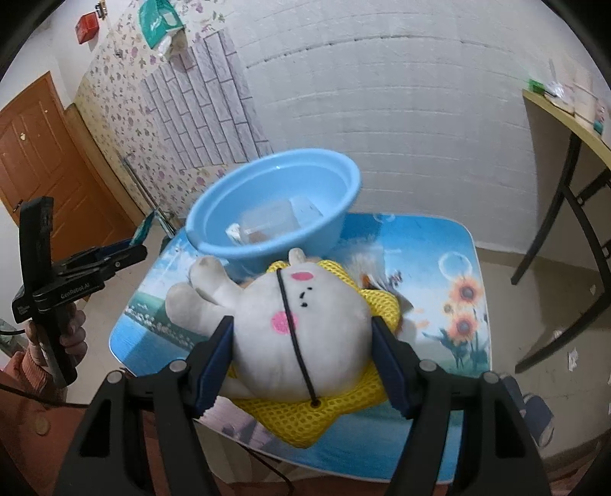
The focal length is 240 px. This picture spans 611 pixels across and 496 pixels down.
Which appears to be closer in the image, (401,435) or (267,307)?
(267,307)

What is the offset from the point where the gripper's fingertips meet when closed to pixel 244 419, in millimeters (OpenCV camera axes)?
(-64, 135, 69)

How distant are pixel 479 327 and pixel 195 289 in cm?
27.8

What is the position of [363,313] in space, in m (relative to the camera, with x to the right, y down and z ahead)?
(0.029, 0.027, 0.109)

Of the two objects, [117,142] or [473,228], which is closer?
[473,228]

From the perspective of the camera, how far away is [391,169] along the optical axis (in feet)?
2.37

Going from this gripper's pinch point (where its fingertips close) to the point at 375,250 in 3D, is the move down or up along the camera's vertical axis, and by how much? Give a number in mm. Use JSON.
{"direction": "up", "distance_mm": 45}

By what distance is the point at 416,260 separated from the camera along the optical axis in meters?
0.29

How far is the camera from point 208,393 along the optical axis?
70mm

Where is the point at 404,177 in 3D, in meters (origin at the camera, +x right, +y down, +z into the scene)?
(0.346, -0.272, 0.723)

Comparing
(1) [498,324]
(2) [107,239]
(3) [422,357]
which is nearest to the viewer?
(3) [422,357]

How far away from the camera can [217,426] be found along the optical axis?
0.637 feet

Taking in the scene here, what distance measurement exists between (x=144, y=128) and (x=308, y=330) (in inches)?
57.09

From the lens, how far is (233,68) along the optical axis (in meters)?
0.59

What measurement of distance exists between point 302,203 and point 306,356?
0.32 meters

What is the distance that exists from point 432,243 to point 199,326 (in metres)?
0.31

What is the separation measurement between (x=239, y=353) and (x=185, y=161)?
126.4 centimetres

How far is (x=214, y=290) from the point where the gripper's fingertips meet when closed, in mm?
58

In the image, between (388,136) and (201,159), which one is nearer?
(388,136)

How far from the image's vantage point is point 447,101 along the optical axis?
46.0 centimetres

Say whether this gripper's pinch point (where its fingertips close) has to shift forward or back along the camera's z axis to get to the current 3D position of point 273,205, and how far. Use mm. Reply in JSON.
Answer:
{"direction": "forward", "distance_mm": 111}

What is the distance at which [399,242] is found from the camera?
1.031 ft

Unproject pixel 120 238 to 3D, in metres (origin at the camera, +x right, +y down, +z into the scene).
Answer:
(-1.743, -0.175, 1.717)

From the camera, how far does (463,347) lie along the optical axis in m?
0.19

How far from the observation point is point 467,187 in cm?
63.1

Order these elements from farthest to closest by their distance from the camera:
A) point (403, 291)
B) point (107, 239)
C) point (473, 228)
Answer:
point (107, 239)
point (473, 228)
point (403, 291)

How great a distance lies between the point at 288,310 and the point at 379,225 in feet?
0.93
